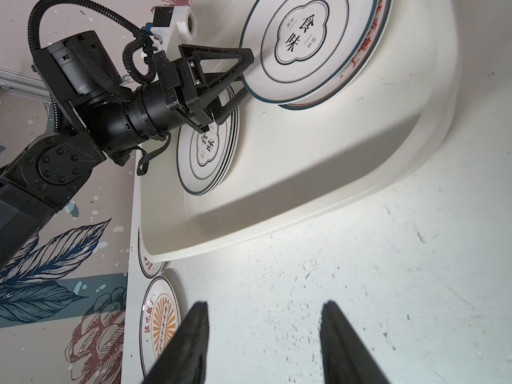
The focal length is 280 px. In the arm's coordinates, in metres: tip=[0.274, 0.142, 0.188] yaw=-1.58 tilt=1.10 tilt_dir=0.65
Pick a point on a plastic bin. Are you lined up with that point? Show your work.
Plastic bin: at (297, 170)
Spot straight below the gripper: (446, 280)
Offset right in the image ≈ -0.131 m
Offset up in the image ≈ 0.103 m
Image right, in the arm's axes = (cos(yaw), sin(yaw)) = (cos(-1.58), sin(-1.58)) = (-0.009, -1.000)
Image up, in the arm's axes = (-sin(yaw), cos(yaw)) = (1.000, -0.009)
Move = offset right · image right + offset up · image up = -0.131 · (-0.009, -1.000) + 0.103 · (1.000, -0.009) = (0.104, 0.130) m
New position = tip + move = (0.274, 0.142) + (0.104, 0.130) = (0.378, 0.272) m
Length of the move = √(0.104² + 0.130²) = 0.166 m
Lined up (within 0.02 m)? 0.166 ≥ 0.02, so no
